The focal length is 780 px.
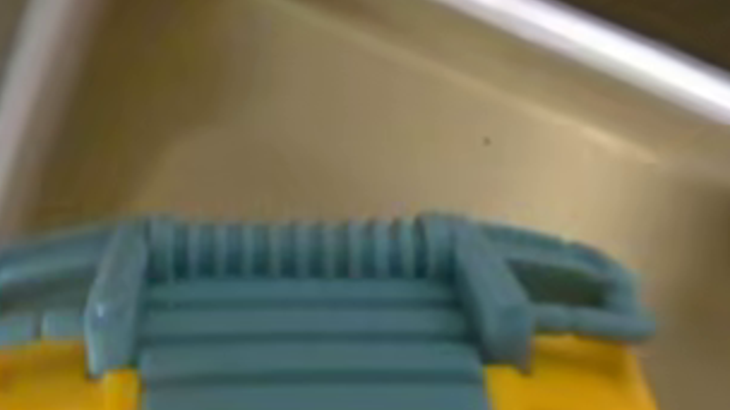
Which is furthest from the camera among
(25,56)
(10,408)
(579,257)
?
(25,56)

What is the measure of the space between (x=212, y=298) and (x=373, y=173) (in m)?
0.13

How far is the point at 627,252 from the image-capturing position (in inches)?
7.68

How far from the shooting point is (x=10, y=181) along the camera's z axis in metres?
0.19

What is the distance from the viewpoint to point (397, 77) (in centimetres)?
18.8

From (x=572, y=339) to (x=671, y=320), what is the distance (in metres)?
0.14

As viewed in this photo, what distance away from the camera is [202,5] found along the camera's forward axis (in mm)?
184

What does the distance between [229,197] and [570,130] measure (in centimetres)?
8.2

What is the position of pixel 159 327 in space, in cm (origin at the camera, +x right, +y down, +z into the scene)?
(-1.6, 1.0, 6.0)

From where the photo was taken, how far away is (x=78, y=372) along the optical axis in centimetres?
5.8

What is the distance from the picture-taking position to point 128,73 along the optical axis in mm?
186

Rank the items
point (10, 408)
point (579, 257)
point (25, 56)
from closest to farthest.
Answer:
point (10, 408)
point (579, 257)
point (25, 56)

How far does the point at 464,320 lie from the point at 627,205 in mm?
139

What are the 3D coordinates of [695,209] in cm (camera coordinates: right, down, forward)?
(7.7, 0.2, 19.4)

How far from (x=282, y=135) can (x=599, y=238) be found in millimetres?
80

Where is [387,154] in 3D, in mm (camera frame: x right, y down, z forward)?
(5, -12, 190)

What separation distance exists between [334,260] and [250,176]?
4.89 inches

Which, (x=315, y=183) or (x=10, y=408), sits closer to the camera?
(x=10, y=408)

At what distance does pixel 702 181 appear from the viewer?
0.634 feet

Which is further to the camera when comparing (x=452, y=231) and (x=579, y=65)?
(x=579, y=65)

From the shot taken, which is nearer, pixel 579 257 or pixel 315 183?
pixel 579 257

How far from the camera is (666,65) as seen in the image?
190 millimetres

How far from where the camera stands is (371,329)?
6.4 cm
